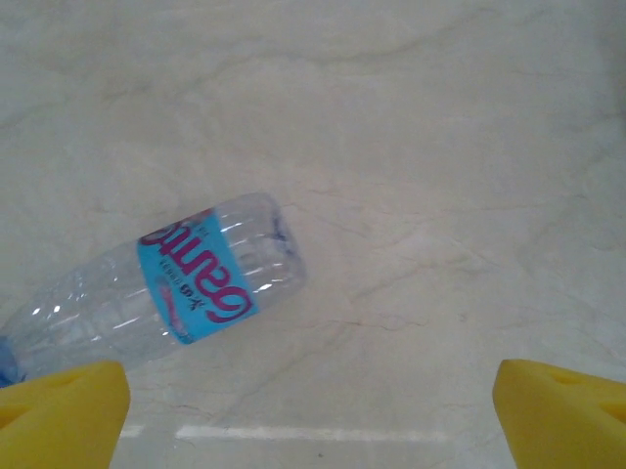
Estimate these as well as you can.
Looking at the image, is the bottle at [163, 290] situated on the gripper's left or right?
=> left
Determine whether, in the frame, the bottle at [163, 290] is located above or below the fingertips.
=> above
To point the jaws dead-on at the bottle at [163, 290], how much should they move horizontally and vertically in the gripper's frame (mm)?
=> left: 75 millimetres, down: 41 millimetres
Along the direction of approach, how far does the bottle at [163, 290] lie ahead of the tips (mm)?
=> around 99 millimetres
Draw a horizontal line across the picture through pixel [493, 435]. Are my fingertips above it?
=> yes
